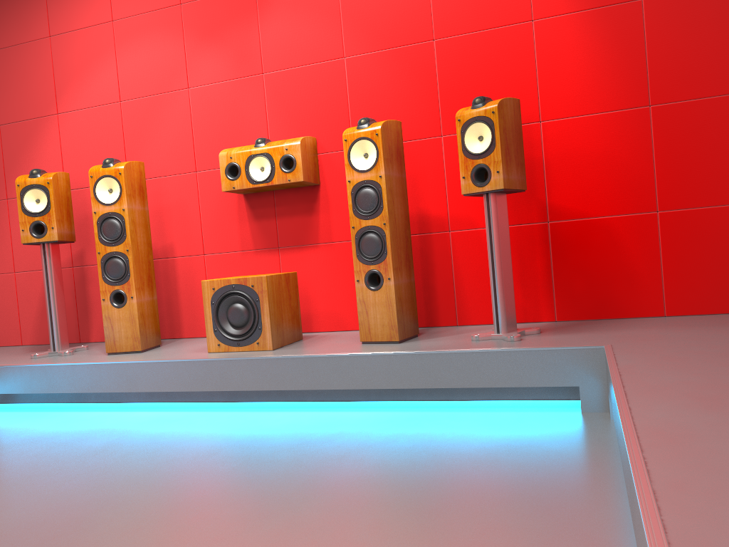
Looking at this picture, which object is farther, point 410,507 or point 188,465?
point 188,465

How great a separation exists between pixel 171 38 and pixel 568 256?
263cm

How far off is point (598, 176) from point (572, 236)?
12.3 inches

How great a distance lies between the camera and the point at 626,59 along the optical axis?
3.00 m

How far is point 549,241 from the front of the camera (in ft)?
10.4

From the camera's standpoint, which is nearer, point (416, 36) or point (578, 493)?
point (578, 493)

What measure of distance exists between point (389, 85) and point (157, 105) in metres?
1.48

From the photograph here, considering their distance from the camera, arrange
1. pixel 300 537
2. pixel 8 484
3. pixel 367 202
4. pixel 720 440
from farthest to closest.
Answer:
pixel 367 202 → pixel 8 484 → pixel 300 537 → pixel 720 440

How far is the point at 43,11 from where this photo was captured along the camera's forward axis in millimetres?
4095

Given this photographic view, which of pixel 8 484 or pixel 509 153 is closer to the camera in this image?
pixel 8 484

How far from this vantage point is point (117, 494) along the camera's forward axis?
1.93 metres

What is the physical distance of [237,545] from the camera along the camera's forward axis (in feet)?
4.94

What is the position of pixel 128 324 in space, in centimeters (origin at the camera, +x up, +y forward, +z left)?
(-27, 335, 125)

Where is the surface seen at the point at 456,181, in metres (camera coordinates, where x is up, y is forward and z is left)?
(0.48, 3.29, -0.48)

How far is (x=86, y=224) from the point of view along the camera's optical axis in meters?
4.08

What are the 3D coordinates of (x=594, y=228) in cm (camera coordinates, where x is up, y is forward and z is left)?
(22, 309, -112)

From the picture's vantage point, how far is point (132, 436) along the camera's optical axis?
261 cm

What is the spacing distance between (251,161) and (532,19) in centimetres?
161

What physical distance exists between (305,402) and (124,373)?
2.96 ft

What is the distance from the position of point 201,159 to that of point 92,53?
1.04 m

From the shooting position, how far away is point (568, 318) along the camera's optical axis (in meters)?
3.15

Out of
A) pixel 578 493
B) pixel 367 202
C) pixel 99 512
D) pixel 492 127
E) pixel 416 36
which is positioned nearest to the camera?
pixel 578 493

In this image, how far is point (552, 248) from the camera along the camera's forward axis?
316cm
